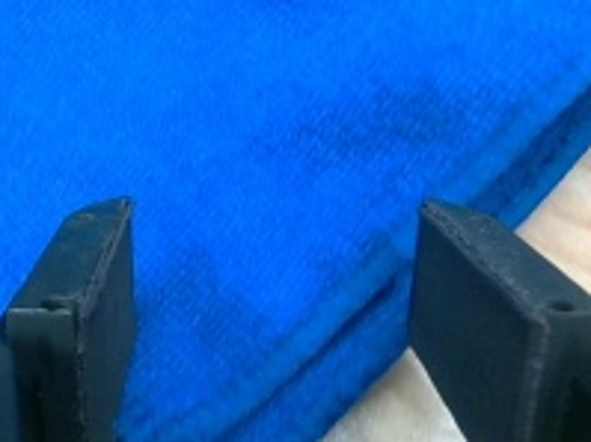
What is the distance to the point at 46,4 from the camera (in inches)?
4.93

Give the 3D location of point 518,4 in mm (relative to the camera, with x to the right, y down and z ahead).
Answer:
(41, -40, 124)

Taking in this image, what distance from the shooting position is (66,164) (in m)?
0.109

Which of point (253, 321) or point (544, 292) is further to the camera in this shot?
point (253, 321)

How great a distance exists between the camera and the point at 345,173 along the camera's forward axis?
0.385ft

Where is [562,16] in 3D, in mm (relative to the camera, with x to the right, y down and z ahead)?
(48, -37, 122)

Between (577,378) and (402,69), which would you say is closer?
(577,378)

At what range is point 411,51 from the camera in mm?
121

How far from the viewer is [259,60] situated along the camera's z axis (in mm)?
124

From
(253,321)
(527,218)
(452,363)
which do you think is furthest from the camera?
(527,218)

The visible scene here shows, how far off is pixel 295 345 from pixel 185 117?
0.047 m

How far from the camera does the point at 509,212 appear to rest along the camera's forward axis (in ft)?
0.405

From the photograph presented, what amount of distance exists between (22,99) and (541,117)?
95 mm

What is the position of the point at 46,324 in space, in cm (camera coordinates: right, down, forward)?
(-2.5, 1.0, 6.2)

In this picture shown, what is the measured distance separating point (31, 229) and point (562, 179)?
0.338 ft

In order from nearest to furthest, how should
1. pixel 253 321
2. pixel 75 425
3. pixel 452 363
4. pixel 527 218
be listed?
pixel 75 425, pixel 452 363, pixel 253 321, pixel 527 218

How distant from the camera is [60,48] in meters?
0.123

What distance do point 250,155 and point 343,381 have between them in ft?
0.141

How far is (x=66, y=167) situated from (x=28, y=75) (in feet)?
0.086

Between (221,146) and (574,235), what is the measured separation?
0.073 m

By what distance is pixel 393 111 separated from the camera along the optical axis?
4.67 inches

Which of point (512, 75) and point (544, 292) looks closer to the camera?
point (544, 292)

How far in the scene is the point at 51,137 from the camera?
0.118 meters
